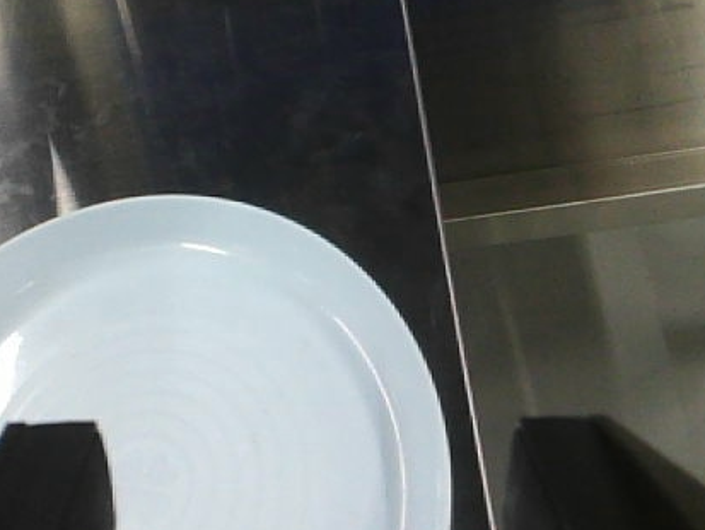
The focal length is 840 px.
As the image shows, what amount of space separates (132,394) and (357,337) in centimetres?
7.5

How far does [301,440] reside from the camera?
0.845 ft

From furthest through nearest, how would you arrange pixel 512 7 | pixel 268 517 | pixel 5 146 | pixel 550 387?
pixel 550 387, pixel 512 7, pixel 5 146, pixel 268 517

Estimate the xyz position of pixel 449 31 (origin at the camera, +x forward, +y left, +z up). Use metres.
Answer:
(0.892, -0.099, 0.241)

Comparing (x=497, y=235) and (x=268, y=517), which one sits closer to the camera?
(x=268, y=517)

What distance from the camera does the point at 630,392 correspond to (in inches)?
42.57

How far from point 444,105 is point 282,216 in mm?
597

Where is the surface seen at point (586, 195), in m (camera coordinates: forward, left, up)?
(0.757, -0.201, 0.060)

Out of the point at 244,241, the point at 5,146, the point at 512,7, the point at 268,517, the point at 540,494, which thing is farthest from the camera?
the point at 512,7

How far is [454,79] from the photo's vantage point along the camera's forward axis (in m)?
0.86

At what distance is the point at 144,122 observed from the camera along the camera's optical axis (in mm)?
331

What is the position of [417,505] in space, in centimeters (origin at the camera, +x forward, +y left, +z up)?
(24.0, -1.8, -6.6)

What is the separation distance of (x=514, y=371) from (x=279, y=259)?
880 millimetres

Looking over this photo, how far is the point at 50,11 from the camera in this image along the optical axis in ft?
1.20

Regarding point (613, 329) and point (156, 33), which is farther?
point (613, 329)

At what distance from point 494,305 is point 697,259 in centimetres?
26.2

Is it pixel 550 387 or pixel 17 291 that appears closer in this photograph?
pixel 17 291

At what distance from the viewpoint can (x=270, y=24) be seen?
1.139 ft

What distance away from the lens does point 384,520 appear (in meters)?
0.24

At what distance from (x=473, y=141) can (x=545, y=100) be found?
3.17 inches

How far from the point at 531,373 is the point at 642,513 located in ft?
3.42

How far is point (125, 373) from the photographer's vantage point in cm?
27.7

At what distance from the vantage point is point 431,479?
24.1 cm
